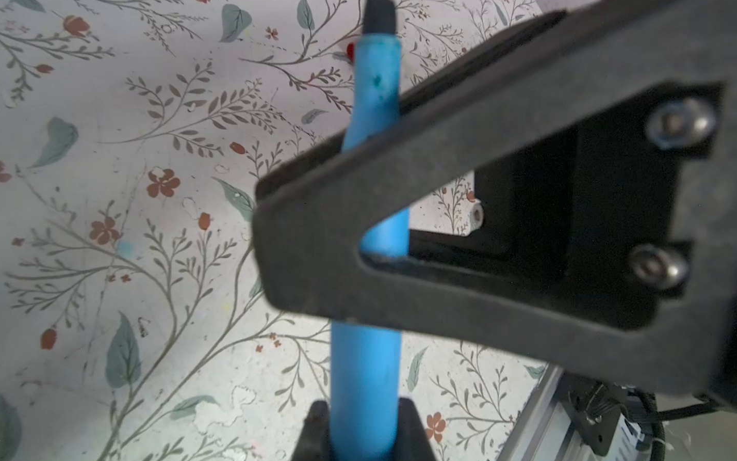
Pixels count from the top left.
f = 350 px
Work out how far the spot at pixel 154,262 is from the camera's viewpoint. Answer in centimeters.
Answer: Somewhere near 18.3 centimeters.
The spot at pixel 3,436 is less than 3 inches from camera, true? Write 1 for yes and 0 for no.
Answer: 0
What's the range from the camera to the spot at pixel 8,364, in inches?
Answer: Estimated at 5.8 inches.
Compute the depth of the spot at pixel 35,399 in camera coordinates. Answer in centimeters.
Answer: Its depth is about 15.0 centimeters.
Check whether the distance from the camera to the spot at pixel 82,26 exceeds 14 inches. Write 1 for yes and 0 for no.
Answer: 0
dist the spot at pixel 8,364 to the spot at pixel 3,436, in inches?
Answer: ~1.0 inches
